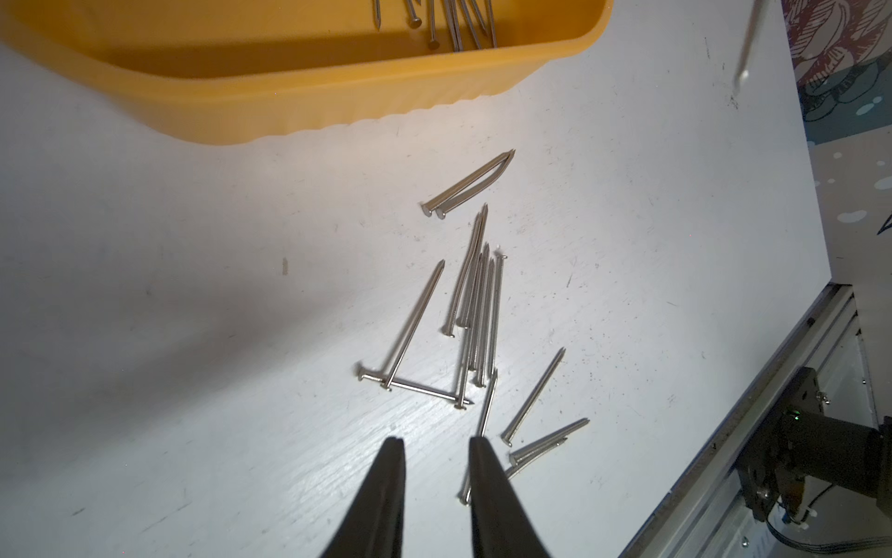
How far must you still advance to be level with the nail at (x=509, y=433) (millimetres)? About 74 millimetres along the axis.
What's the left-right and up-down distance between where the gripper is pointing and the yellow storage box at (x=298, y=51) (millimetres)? Shift it 70 millimetres to the left and 110 millimetres up.
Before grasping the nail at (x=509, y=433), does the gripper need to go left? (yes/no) No.
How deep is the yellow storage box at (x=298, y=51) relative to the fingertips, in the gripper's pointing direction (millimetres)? Looks like 121 millimetres.
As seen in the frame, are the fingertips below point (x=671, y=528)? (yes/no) No.
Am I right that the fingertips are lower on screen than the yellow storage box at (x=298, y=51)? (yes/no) Yes.
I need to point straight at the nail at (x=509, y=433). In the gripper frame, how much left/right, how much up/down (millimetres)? To center the nail at (x=509, y=433) on the tool axis, the gripper moves 44 millimetres to the right and 89 millimetres down.
